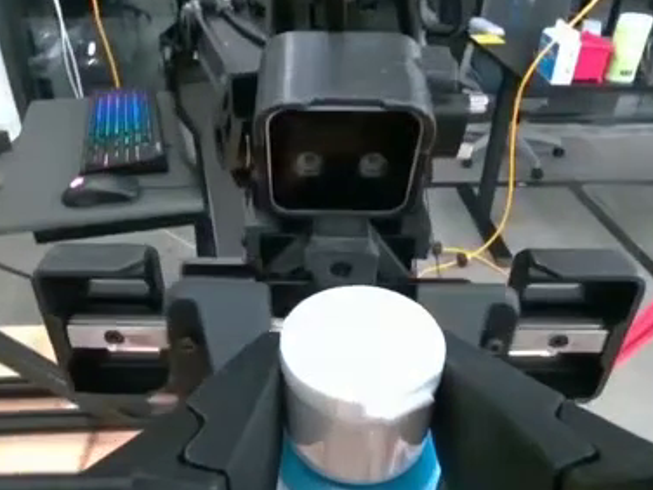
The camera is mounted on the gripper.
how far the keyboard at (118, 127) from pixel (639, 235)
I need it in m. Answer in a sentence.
The Euclidean distance from the keyboard at (118, 127) to pixel (639, 235) measures 2.45 m.
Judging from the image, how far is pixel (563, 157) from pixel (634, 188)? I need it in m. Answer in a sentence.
As the crow flies, pixel (563, 157) to pixel (634, 188) is 0.46 m.
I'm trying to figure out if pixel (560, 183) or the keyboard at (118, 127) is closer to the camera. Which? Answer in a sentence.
Between pixel (560, 183) and the keyboard at (118, 127), the one more in the foreground is the keyboard at (118, 127).
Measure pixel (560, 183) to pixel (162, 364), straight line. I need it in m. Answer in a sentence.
Measured in 3D, the distance from pixel (560, 183) to pixel (162, 364) is 3.25 m.
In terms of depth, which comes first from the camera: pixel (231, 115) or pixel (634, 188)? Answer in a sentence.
Comparing pixel (231, 115) with pixel (634, 188), the nearer to the camera is pixel (231, 115).
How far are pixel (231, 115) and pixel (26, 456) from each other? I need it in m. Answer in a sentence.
The Euclidean distance from pixel (231, 115) to pixel (26, 456) measures 0.53 m.
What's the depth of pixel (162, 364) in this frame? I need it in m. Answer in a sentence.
The camera is separated from pixel (162, 364) by 0.19 m.
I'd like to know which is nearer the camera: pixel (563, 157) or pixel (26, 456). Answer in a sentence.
Between pixel (563, 157) and pixel (26, 456), the one more in the foreground is pixel (26, 456).
